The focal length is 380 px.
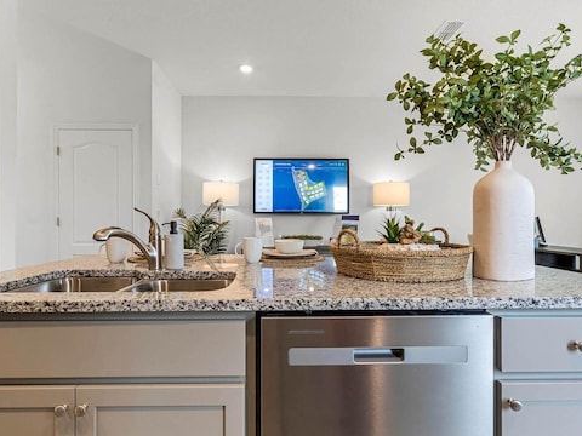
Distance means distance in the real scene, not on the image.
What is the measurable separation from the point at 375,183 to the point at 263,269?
3.64 m

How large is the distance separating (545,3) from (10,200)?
4.19m

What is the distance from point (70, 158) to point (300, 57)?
2569 mm

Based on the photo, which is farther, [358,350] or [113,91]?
[113,91]

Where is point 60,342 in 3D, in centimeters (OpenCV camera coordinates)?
(-56, 30, 92)

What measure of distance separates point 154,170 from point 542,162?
3.50m

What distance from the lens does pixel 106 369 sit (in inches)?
36.3

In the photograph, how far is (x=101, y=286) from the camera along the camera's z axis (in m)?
1.43

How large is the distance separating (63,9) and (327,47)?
92.3 inches

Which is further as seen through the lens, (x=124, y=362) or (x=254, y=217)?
(x=254, y=217)

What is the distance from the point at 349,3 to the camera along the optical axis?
288 centimetres

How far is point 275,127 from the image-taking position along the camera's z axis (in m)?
4.81

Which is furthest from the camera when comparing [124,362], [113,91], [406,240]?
[113,91]

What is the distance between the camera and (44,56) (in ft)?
12.4

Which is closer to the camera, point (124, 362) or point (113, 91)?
point (124, 362)

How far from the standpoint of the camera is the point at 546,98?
112 centimetres

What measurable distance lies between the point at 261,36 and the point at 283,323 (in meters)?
3.07

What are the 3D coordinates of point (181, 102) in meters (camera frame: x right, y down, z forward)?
(-1.38, -1.46, 4.78)

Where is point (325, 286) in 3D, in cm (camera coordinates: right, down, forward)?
(10, 20, 110)

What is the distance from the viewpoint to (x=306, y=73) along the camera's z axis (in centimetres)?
410

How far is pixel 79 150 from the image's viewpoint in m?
3.93

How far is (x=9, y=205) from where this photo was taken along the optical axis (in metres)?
2.76

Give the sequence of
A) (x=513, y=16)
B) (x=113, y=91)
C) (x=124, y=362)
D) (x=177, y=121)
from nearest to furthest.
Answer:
(x=124, y=362) < (x=513, y=16) < (x=113, y=91) < (x=177, y=121)
